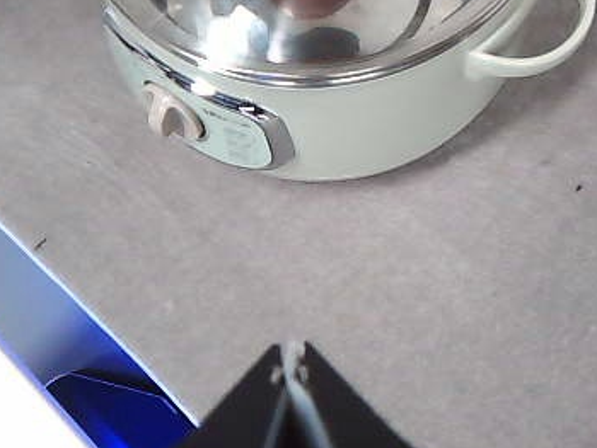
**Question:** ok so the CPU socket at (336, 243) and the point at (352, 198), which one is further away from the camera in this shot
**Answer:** I can't answer that: there isn't a CPU socket in the photo.

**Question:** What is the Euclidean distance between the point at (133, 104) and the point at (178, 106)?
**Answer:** about 127 mm

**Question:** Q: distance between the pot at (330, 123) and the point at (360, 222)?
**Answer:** about 104 mm

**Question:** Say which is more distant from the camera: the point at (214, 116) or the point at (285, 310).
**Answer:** the point at (285, 310)

